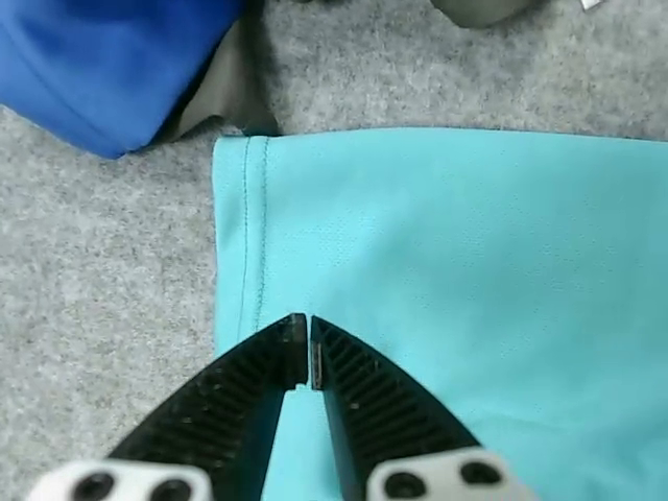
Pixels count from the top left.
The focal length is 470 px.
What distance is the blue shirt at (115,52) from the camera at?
6.1in.

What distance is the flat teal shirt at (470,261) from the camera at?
6.8in.

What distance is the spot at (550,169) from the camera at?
6.7in.

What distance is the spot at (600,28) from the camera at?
6.7in.

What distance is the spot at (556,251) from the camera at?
6.8in.

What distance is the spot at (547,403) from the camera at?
6.5in.

